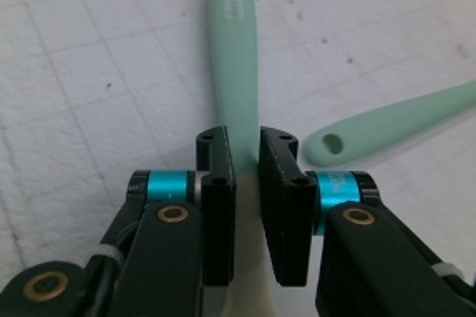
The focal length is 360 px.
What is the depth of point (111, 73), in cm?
12.4
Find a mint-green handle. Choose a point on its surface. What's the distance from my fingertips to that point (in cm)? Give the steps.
Where the fingertips would meet: at (240, 166), depth ≈ 11.4 cm
Mint-green handle: at (233, 50), depth ≈ 12.3 cm
Ahead = object depth - fingertip depth = 12.3 - 11.4 = 0.9 cm
Right of the fingertips ≈ -0.2 cm
Down from the fingertips ≈ -3.9 cm
Total distance = √(ahead² + right² + down²) = √(0.9² + (-0.2)² + (-3.9)²) = 4.0 cm
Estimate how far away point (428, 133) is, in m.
0.15
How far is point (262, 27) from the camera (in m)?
0.15
